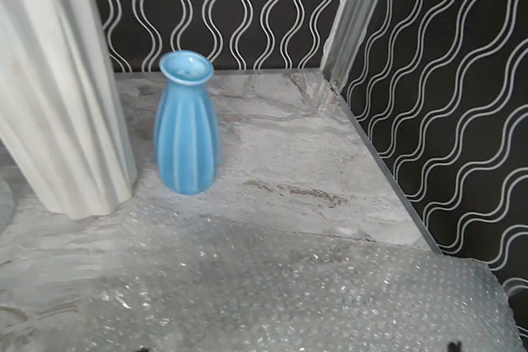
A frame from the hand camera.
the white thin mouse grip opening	White thin mouse not visible
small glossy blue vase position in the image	(185, 137)
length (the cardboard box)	Cardboard box not visible
